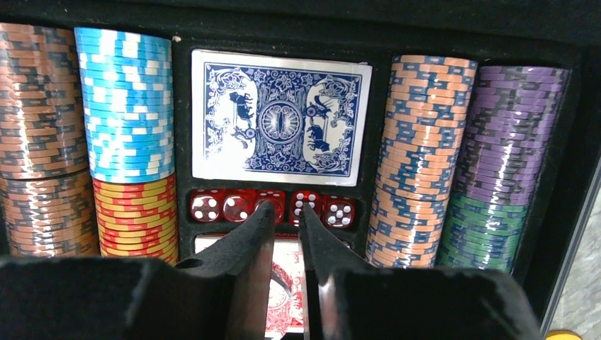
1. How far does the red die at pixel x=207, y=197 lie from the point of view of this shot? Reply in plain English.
Its depth is about 0.171 m.
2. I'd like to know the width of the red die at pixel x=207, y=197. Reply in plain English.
Probably around 0.017 m.
